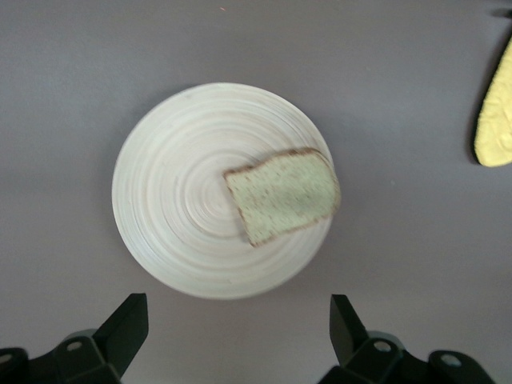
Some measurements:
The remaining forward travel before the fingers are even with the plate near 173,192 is 11 in.
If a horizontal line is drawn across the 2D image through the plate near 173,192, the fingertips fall below it.
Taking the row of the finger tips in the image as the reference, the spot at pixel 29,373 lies below it.
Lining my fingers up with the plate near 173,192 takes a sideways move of 4 in left.
